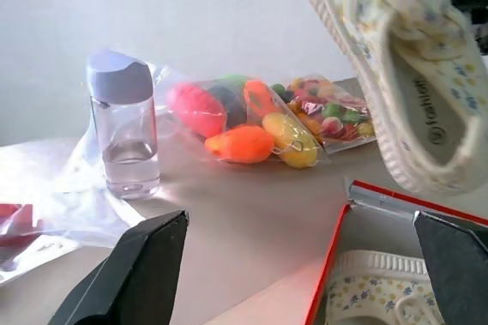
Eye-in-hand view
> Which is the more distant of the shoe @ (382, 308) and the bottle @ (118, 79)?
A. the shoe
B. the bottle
B.
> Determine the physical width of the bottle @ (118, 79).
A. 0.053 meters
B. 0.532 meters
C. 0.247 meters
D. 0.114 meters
A.
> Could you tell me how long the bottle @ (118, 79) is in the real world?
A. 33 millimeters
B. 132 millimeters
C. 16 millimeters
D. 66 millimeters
B.
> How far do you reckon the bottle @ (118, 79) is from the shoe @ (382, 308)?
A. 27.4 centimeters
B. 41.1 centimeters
A.
